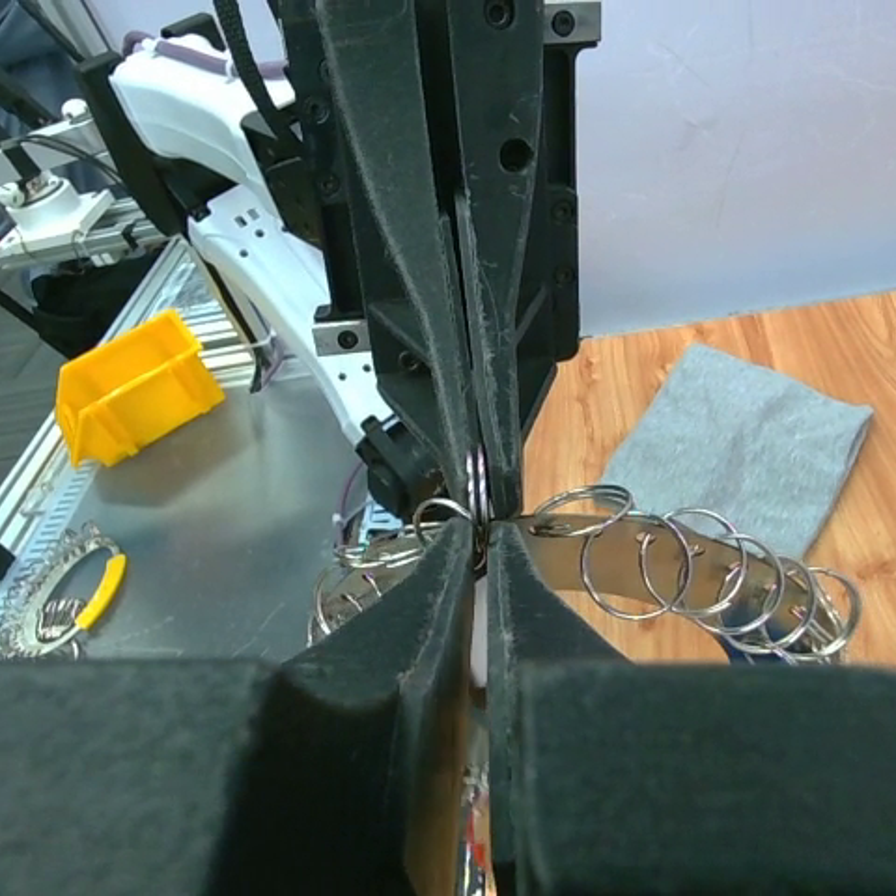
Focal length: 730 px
1. If the grey cloth at 745,439 stays put, which way does the yellow bin at 139,381 go to reach it, right or left? Format: JSON
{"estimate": "right"}
2. In the robot's view, is the grey cloth at 745,439 wider than 10cm? Format: JSON
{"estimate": true}
